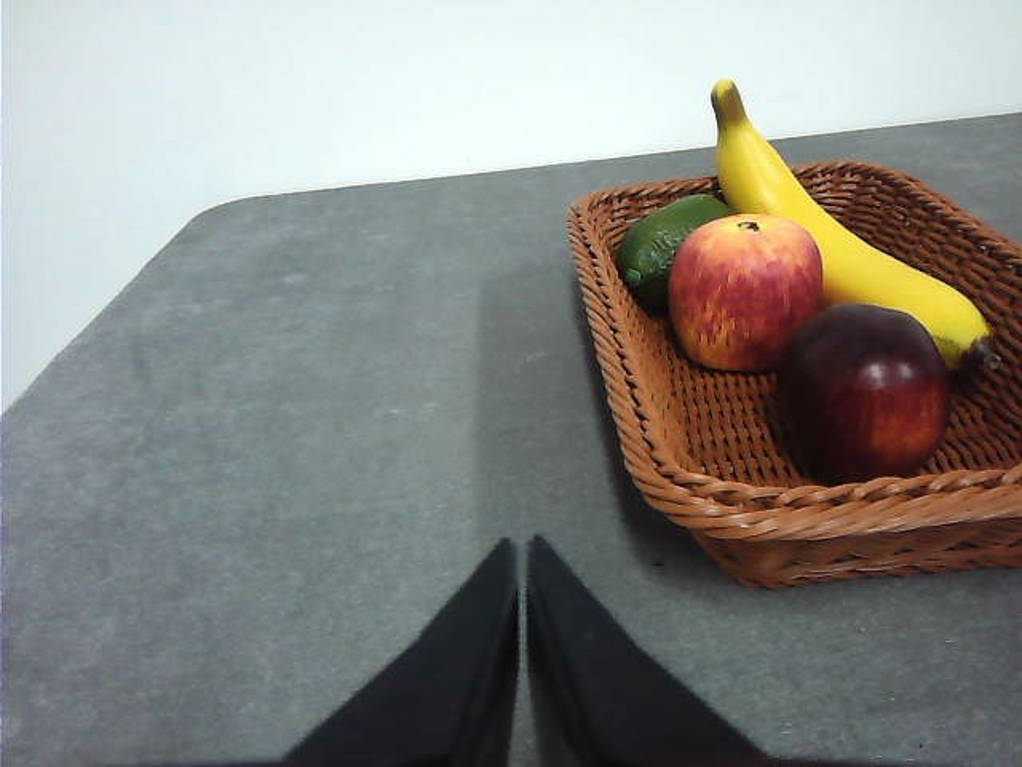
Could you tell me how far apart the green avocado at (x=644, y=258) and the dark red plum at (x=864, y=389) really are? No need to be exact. 16 cm
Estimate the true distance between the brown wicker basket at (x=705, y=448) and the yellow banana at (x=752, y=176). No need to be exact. 17 cm
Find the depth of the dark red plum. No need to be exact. 25 cm
